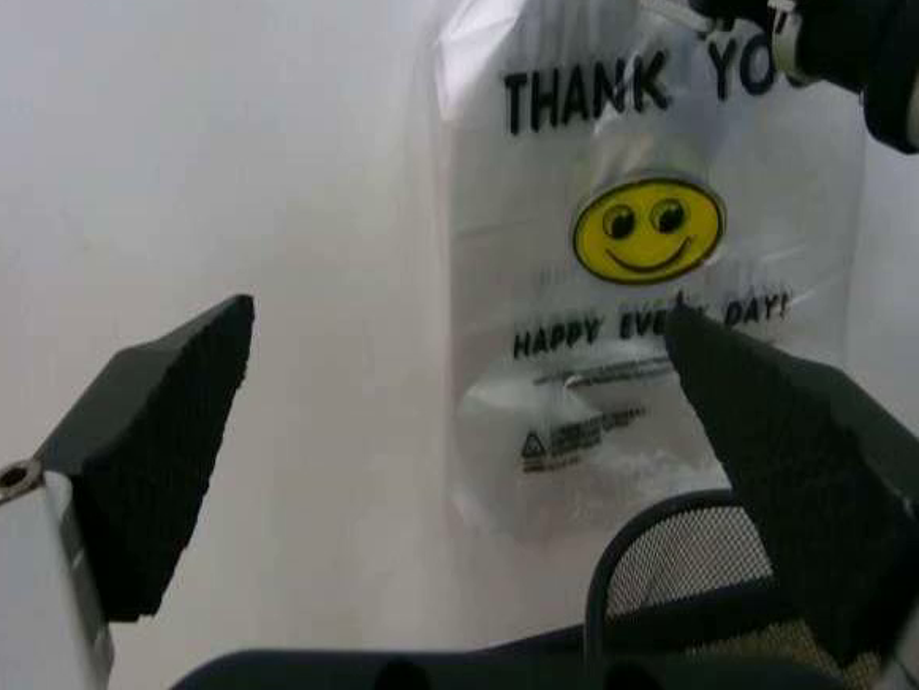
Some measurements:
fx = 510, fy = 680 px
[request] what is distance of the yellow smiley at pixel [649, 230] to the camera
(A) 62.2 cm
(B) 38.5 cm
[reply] B
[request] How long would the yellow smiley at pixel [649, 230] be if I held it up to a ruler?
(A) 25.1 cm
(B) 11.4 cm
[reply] B
